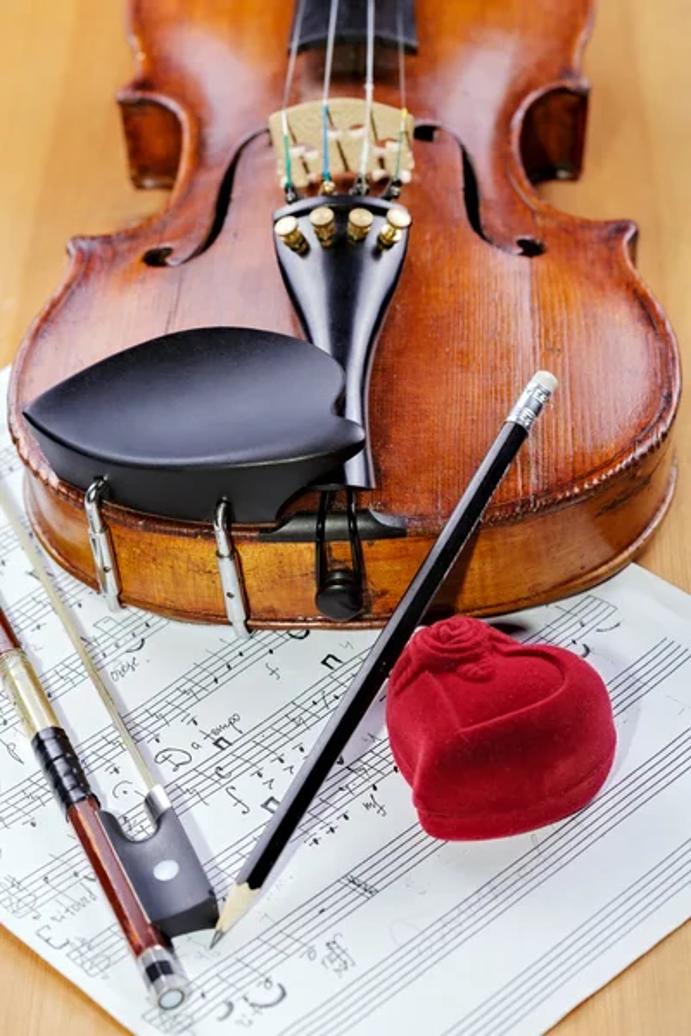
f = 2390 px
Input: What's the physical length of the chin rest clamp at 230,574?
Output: ~4 cm.
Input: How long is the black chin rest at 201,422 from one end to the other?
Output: ~9 cm.
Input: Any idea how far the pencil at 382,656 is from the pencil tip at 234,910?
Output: ~9 cm.
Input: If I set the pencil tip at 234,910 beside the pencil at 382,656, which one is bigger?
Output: The pencil.
